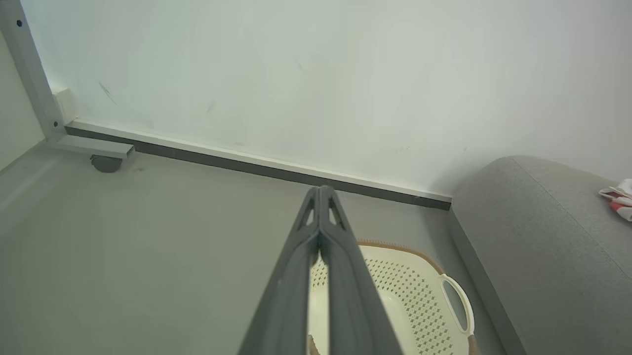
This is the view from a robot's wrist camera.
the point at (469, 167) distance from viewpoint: 30.7 inches.
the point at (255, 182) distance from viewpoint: 28.9 inches.
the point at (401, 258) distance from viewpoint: 20.5 inches.
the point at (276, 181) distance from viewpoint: 30.1 inches.
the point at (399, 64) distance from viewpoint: 22.8 inches.
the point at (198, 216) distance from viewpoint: 23.5 inches.
